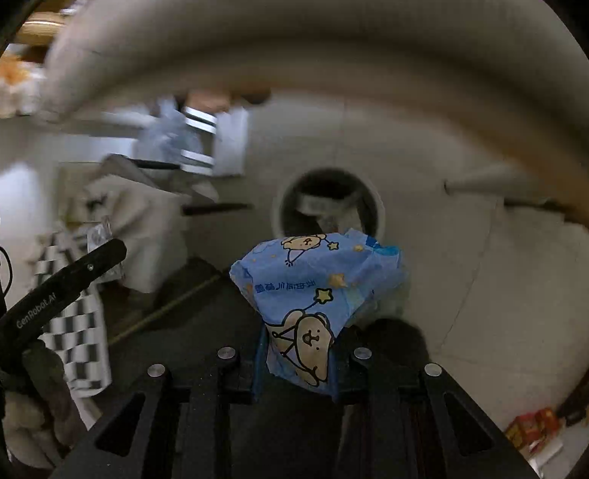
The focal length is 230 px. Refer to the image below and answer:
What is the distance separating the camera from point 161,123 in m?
0.66

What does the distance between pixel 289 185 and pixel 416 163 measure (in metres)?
0.43

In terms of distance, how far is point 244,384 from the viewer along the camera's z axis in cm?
6.3

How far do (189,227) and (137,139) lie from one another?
0.44 metres

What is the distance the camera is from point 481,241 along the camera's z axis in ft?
1.96

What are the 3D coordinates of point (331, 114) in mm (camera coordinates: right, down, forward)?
(123, -415, 695)

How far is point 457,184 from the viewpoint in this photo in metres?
0.52

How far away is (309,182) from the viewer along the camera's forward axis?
0.53 meters

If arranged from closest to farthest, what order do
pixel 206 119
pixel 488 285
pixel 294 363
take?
pixel 294 363 → pixel 488 285 → pixel 206 119

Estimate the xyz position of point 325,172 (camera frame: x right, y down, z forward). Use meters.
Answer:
(0.068, -0.147, 0.498)

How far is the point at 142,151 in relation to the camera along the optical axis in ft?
2.18

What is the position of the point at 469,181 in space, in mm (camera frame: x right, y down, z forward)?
(420, -145, 440)

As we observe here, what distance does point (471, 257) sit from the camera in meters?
0.61

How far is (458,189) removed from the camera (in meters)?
0.52

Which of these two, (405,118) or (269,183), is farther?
(269,183)

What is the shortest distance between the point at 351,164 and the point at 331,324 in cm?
69.2

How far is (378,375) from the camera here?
0.202ft

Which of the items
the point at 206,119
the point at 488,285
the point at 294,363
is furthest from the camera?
the point at 206,119

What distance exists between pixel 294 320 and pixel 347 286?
0.03 meters

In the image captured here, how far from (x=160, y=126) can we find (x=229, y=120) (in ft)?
0.84

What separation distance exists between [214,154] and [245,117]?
18.1cm

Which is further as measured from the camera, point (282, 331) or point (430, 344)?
point (430, 344)
